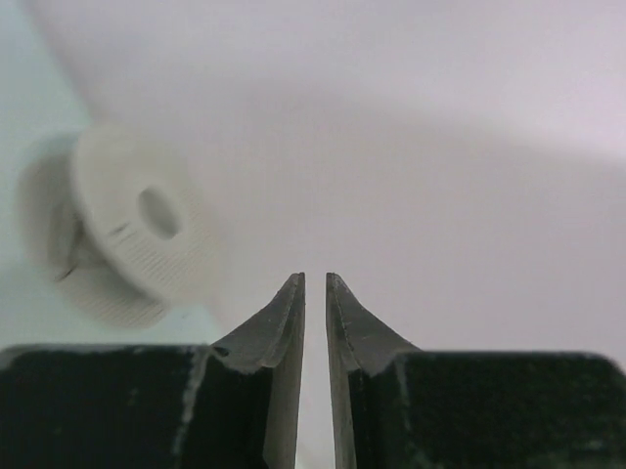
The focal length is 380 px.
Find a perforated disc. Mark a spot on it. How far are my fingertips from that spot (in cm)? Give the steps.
Where the fingertips would meet: at (313, 273), depth ≈ 14.9 cm
Perforated disc: at (66, 256), depth ≈ 33.2 cm
Ahead = object depth - fingertip depth = 33.2 - 14.9 = 18.3 cm
Right of the fingertips ≈ -21.9 cm
Down from the fingertips ≈ 0.7 cm
Straight-line distance = √(ahead² + right² + down²) = √(18.3² + (-21.9)² + 0.7²) = 28.5 cm
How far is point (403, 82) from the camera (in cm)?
43.0
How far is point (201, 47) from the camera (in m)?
0.436
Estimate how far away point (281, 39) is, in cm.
42.8
